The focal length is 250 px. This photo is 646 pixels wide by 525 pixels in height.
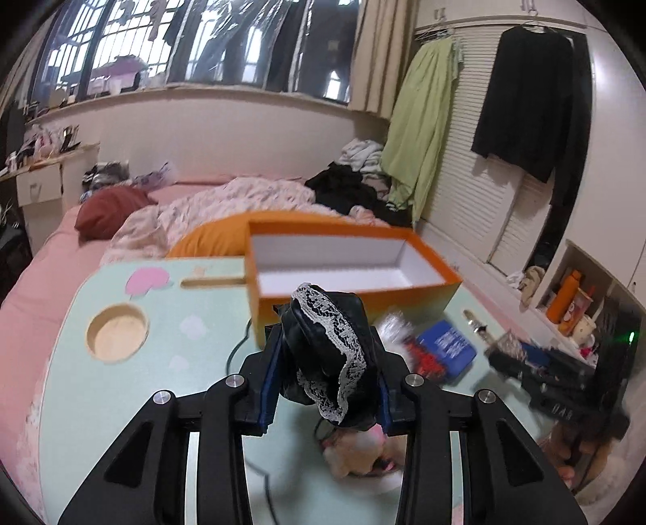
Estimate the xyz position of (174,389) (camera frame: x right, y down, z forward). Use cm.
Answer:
(-12.0, 9.6, 16.0)

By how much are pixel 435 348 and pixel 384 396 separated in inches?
7.59

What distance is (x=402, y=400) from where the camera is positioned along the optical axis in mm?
68

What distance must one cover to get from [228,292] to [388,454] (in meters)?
0.23

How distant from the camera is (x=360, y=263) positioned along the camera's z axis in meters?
0.36

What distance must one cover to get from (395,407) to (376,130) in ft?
5.69

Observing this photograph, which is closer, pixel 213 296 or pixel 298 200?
pixel 213 296

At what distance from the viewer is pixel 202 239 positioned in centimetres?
32.2

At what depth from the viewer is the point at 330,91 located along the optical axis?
1295 millimetres

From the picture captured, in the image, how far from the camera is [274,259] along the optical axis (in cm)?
30.4

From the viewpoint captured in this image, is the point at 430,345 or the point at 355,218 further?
the point at 355,218

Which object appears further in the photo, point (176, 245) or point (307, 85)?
point (307, 85)

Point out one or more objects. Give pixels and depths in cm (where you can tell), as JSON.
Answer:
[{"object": "small bottle", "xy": [476, 323], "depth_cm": 31.5}, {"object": "orange box", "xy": [355, 290]}, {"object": "table", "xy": [120, 387]}]

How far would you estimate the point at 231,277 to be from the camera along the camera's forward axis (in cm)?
28.6

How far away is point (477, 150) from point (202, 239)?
1109 mm

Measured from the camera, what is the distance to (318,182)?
129.7 centimetres

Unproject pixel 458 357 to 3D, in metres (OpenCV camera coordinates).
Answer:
(0.147, 0.092, 0.227)

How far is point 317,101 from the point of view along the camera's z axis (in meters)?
1.23
